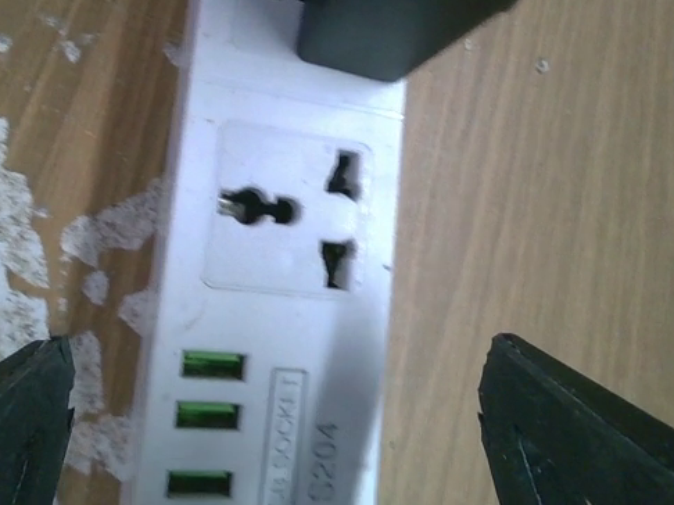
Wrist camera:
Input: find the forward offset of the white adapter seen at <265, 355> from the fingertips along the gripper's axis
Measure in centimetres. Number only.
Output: 1
